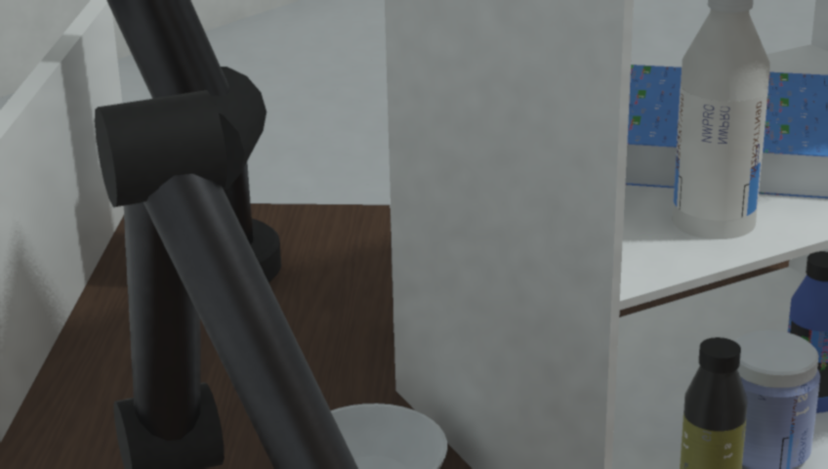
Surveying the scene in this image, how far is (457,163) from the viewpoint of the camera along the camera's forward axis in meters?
1.145

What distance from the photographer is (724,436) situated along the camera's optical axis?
1127 millimetres

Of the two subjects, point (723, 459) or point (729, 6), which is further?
point (723, 459)

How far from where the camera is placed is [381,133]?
11.609 feet

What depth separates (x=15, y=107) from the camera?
1347 mm

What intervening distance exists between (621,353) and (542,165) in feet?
1.324

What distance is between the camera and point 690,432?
1.138m

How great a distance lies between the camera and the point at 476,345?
1186 mm

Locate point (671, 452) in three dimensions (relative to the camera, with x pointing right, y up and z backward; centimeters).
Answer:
(21.0, -17.8, -124.9)

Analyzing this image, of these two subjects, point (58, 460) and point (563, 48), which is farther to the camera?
point (58, 460)

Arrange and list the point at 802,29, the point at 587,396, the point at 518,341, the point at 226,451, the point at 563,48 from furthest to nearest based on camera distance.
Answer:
the point at 802,29 → the point at 226,451 → the point at 518,341 → the point at 587,396 → the point at 563,48

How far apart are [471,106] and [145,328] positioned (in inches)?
11.29

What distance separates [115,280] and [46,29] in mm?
2430

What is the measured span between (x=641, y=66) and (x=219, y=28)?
3.062 metres

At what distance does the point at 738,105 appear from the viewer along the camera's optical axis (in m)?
1.028

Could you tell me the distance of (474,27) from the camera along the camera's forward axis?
42.29 inches

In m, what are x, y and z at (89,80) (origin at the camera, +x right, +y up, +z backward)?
(-0.329, 0.156, -1.547)
